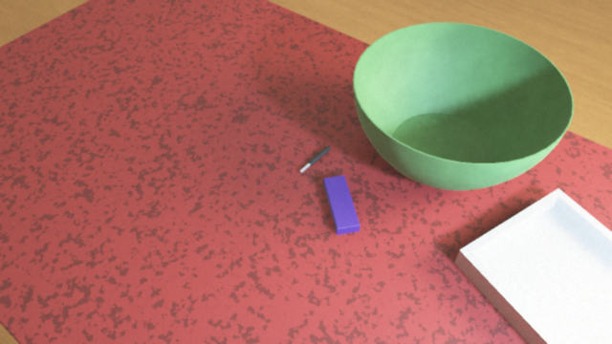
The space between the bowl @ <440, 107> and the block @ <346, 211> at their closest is 52 millimetres.
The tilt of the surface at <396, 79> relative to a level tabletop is 59 degrees.
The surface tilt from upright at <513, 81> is 25 degrees.
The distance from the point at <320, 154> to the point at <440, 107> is 189 millimetres.
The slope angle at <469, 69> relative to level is 63 degrees.
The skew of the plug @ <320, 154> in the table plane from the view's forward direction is 43 degrees.
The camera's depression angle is 50 degrees.
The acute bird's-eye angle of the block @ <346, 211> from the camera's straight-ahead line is 10 degrees.
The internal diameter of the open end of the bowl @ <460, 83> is 244 millimetres.
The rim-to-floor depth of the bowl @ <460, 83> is 110 millimetres.
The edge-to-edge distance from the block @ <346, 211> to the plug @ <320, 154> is 31 millimetres.
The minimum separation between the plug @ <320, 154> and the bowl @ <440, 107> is 61 millimetres.
